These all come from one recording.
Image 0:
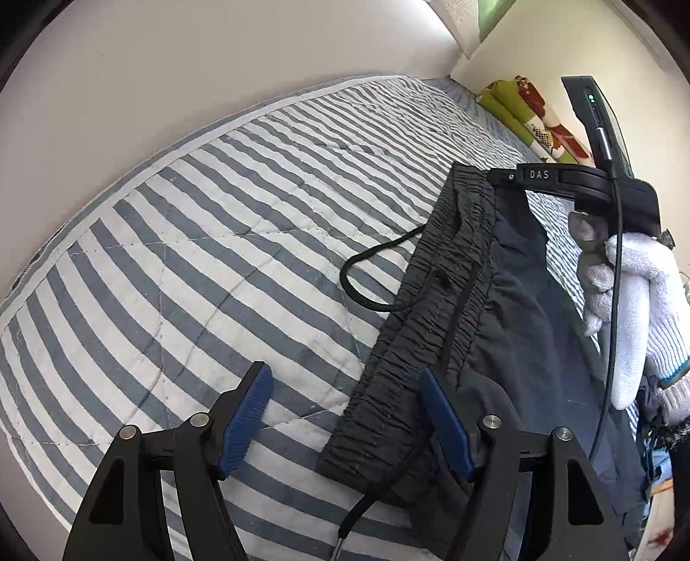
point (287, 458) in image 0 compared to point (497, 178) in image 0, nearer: point (287, 458) in image 0
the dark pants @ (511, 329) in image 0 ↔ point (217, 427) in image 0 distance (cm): 19
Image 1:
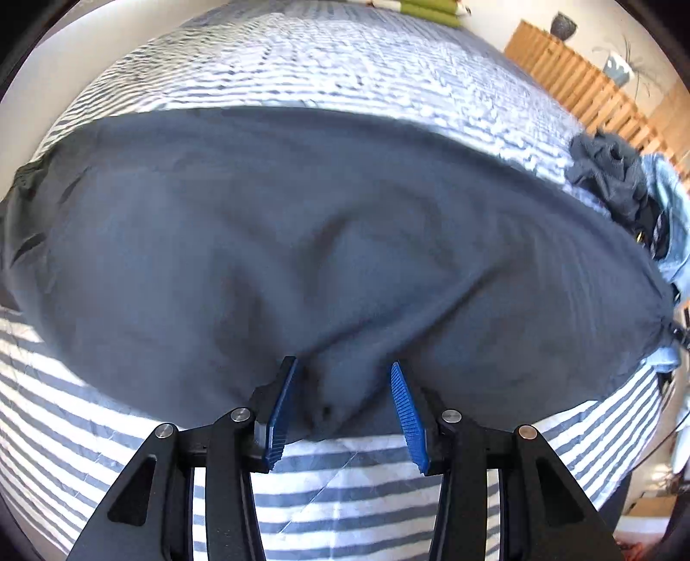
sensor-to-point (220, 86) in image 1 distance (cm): 23
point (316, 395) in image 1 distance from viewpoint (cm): 14
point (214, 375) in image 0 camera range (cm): 11
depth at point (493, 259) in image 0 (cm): 19
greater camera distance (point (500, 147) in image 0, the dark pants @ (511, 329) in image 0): point (500, 147) in image 0
